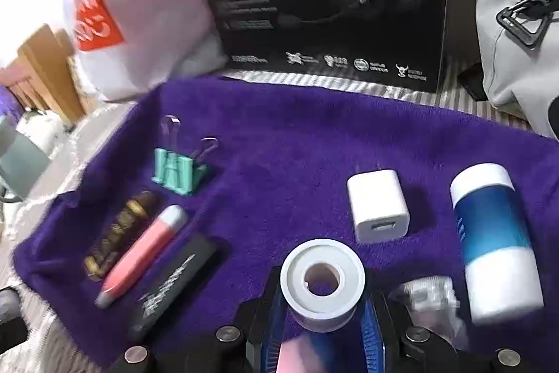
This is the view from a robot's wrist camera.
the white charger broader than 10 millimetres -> Yes
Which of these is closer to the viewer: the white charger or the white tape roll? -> The white tape roll
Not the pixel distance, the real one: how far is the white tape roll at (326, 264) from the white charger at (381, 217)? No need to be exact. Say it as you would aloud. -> Forty-nine millimetres
